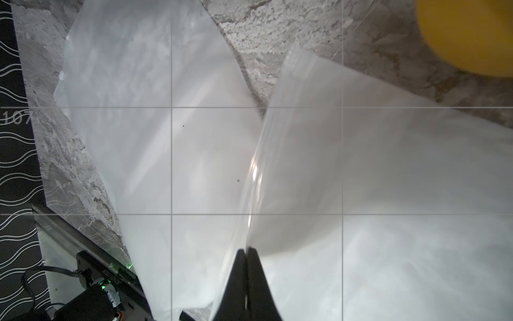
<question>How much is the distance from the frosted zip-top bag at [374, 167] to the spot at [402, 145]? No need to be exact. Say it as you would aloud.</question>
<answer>two centimetres</answer>
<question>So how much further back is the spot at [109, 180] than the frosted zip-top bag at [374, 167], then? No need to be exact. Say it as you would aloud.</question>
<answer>thirteen centimetres</answer>
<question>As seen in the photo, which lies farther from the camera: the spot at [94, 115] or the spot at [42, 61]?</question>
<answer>the spot at [42, 61]</answer>
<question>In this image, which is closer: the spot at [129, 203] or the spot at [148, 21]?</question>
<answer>the spot at [148, 21]</answer>
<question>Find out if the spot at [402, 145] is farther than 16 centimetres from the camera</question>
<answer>no</answer>
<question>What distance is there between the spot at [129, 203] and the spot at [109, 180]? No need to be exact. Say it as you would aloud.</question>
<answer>five centimetres</answer>
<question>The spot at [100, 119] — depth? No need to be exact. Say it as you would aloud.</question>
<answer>twenty-three centimetres</answer>
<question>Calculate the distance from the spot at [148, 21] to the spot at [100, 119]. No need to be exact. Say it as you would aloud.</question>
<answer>thirteen centimetres</answer>
